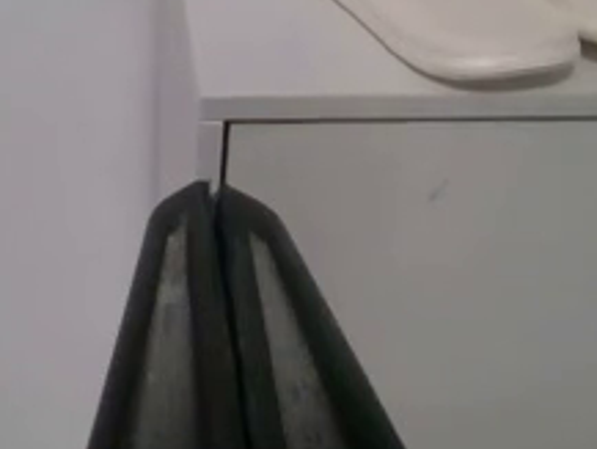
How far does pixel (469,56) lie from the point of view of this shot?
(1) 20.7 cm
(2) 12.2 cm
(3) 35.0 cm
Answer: 3
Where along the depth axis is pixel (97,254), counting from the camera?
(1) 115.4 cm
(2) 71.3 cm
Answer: 2
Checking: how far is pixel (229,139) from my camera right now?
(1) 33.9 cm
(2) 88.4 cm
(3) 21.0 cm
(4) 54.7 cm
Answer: 1
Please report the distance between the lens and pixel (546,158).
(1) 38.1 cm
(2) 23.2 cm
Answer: 1
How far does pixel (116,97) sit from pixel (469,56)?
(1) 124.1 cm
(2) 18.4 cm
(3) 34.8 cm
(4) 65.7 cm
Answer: 3
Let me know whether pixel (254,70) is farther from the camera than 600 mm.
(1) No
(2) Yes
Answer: 1
